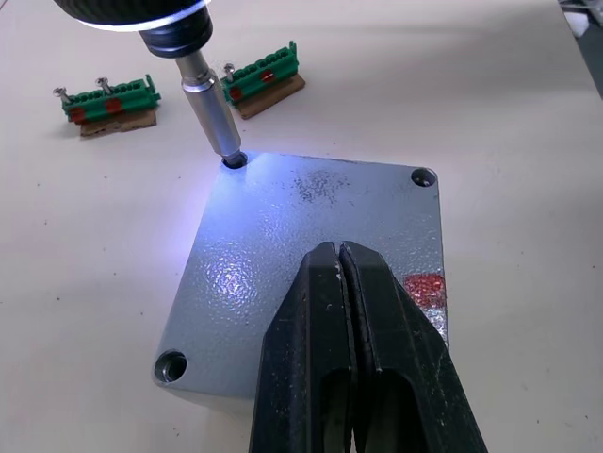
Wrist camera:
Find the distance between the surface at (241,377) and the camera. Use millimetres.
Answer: Around 89 millimetres
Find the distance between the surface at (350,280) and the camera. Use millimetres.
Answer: Around 83 millimetres
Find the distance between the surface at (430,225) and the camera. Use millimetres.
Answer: Around 114 millimetres
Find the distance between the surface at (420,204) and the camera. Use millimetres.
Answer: Around 118 millimetres
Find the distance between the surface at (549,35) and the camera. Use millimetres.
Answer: Around 258 millimetres
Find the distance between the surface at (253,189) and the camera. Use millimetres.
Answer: Around 121 millimetres
